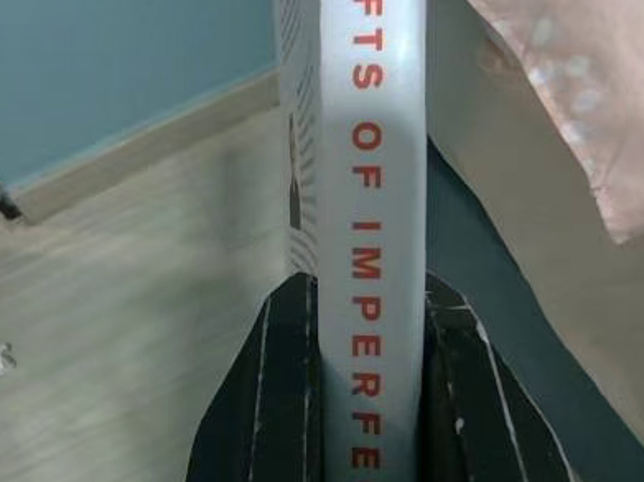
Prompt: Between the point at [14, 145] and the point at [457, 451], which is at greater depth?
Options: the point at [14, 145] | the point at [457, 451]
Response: the point at [14, 145]

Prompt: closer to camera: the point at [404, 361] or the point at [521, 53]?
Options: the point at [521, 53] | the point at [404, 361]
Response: the point at [404, 361]

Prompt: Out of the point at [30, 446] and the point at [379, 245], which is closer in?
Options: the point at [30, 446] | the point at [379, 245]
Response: the point at [379, 245]

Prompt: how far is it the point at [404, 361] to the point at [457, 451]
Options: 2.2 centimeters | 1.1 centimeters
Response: 1.1 centimeters

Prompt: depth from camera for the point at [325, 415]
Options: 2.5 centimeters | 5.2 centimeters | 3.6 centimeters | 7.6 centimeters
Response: 7.6 centimeters

